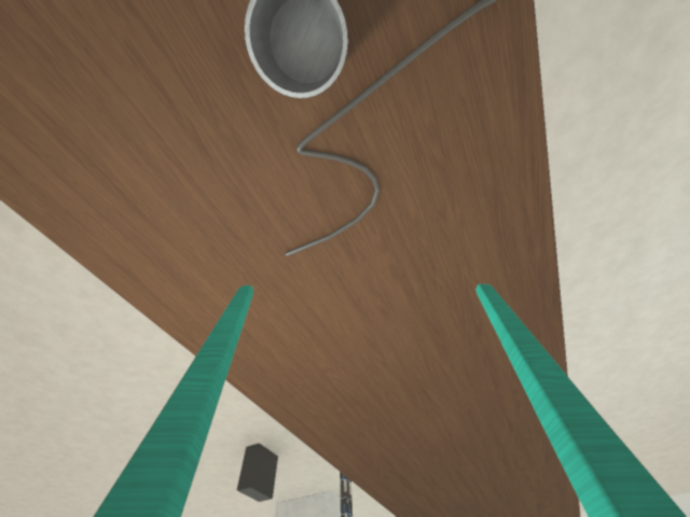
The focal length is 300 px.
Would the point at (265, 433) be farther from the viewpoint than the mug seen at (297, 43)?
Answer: Yes.
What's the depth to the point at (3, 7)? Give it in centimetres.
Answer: Around 25.2cm.
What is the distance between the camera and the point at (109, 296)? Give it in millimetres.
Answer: The point at (109, 296) sits about 1257mm away.
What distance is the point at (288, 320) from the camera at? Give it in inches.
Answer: The point at (288, 320) sits about 18.7in away.
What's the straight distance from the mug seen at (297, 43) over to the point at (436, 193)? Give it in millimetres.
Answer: About 211mm.
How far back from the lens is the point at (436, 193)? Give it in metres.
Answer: Roughly 0.360m from the viewpoint.
